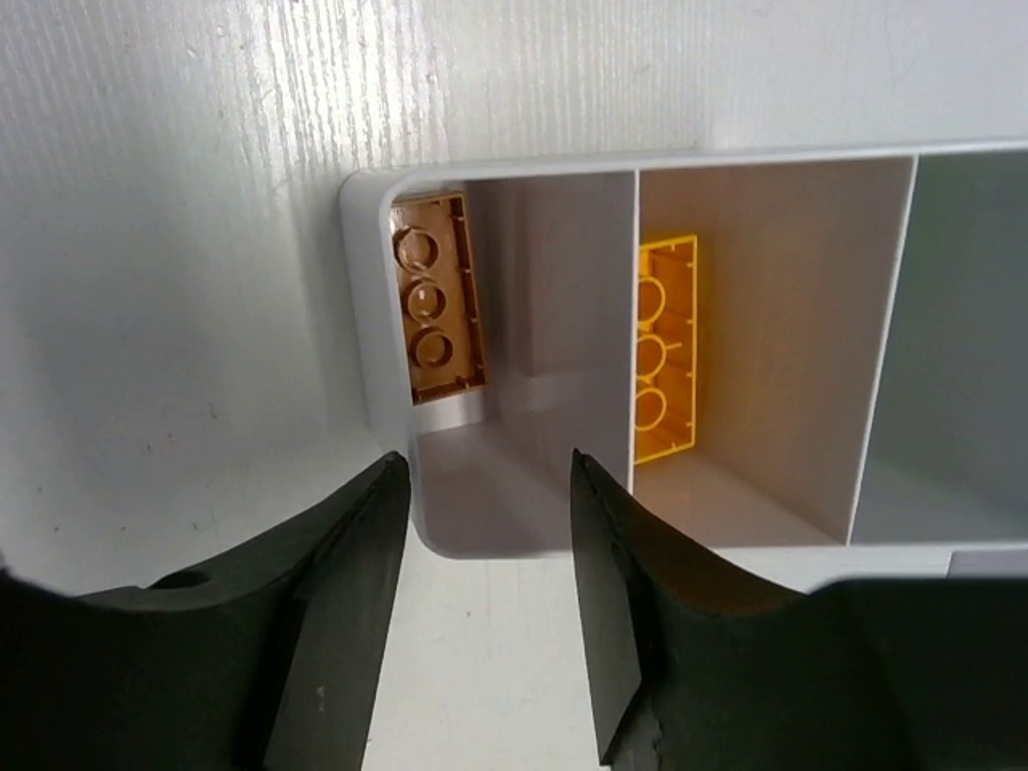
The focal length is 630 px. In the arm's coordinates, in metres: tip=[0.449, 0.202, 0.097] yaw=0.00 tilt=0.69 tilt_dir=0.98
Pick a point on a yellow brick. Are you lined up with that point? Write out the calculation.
Yellow brick: at (667, 344)
Where the gripper would land if lowered vertically: (412, 386)
Error right in the image: about 0.061 m
Error up in the image: about 0.020 m
Image right, in the arm's axes = (cos(yaw), sin(yaw)) = (cos(0.00), sin(0.00)) = (1.000, 0.000)
Image up, in the arm's axes = (-sin(yaw), cos(yaw)) = (0.000, 1.000)
Move = error right * image right + error up * image up = 0.061 * (1.000, 0.000) + 0.020 * (0.000, 1.000) = (0.061, 0.020) m
New position = tip + move = (0.449, 0.202) + (0.061, 0.020) = (0.510, 0.222) m
Length of the move = sqrt(0.061^2 + 0.020^2) = 0.064 m
Lined up (within 0.02 m)? 0.064 >= 0.02, so no
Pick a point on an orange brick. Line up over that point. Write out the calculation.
Orange brick: at (437, 296)
Where the gripper would land if lowered vertically: (412, 386)
Error right in the image: about 0.010 m
Error up in the image: about 0.028 m
Image right, in the arm's axes = (cos(yaw), sin(yaw)) = (cos(0.00), sin(0.00)) = (1.000, 0.000)
Image up, in the arm's axes = (-sin(yaw), cos(yaw)) = (0.000, 1.000)
Move = error right * image right + error up * image up = 0.010 * (1.000, 0.000) + 0.028 * (0.000, 1.000) = (0.010, 0.028) m
New position = tip + move = (0.449, 0.202) + (0.010, 0.028) = (0.459, 0.230) m
Length of the move = sqrt(0.010^2 + 0.028^2) = 0.030 m
Lined up before the move (within 0.02 m)? 0.030 >= 0.02, so no
